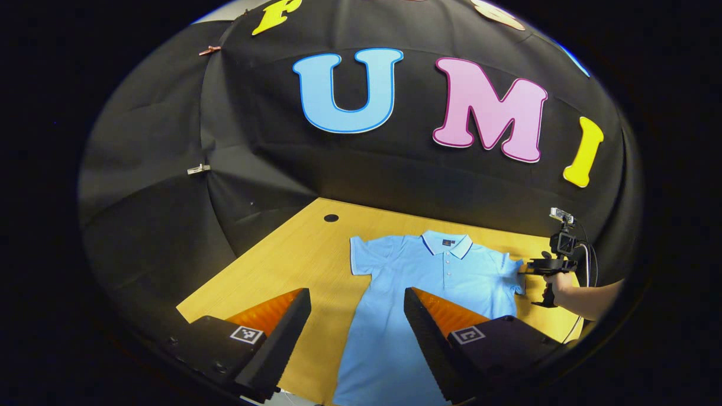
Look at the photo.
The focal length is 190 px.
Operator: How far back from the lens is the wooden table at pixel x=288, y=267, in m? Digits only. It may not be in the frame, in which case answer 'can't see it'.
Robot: 0.439
